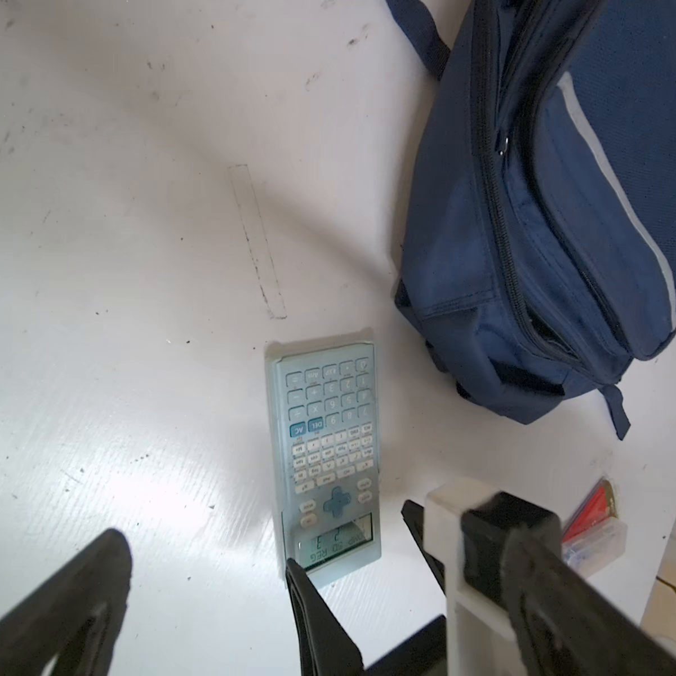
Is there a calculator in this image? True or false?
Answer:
True
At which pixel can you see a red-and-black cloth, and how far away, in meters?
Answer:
Not in frame
